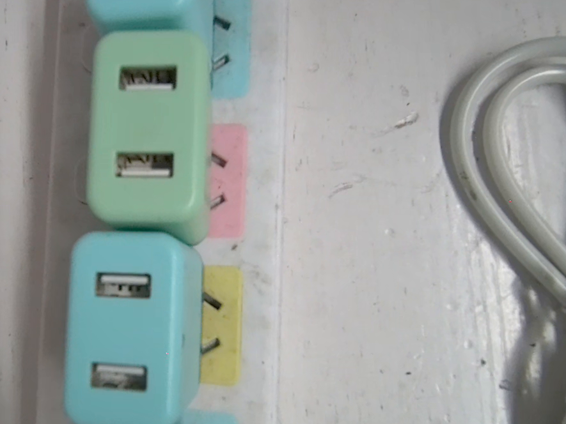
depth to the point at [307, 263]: 165 mm
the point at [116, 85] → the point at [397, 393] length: 133 mm
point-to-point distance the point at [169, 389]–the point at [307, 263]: 88 mm
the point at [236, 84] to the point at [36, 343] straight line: 119 mm
